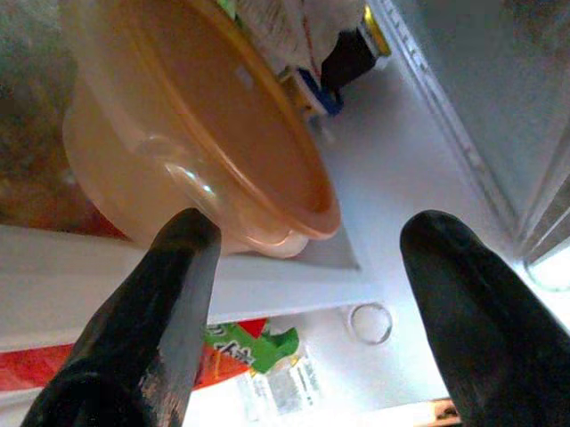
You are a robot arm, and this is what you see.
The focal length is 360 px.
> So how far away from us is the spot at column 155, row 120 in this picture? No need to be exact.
The spot at column 155, row 120 sits about 11 cm away.
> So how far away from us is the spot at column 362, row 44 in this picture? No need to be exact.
The spot at column 362, row 44 sits about 44 cm away.
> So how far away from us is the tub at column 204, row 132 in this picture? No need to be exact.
The tub at column 204, row 132 sits about 11 cm away.
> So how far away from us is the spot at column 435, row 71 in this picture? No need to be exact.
The spot at column 435, row 71 sits about 51 cm away.
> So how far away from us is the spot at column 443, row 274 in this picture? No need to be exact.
The spot at column 443, row 274 sits about 8 cm away.
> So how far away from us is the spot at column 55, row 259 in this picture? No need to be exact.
The spot at column 55, row 259 sits about 11 cm away.
